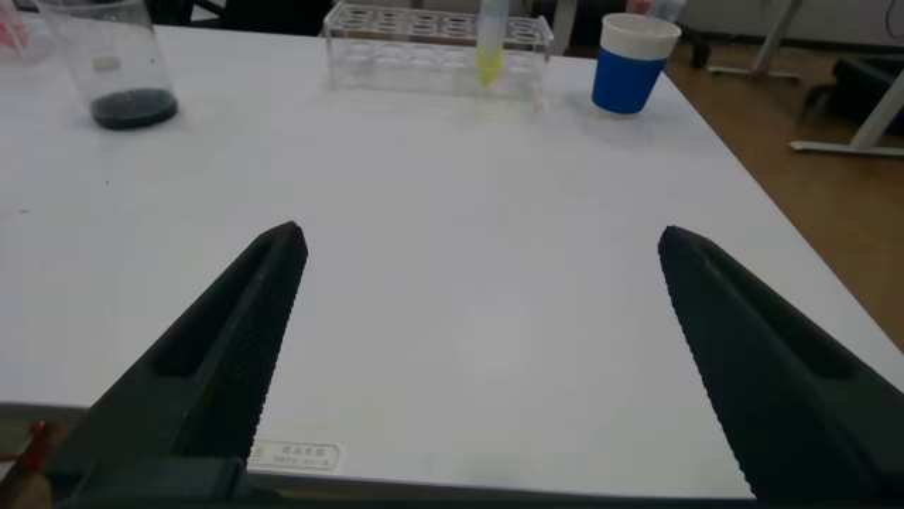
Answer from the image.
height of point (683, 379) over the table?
0.0 cm.
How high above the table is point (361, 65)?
2.4 cm.
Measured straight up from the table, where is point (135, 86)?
4.1 cm.
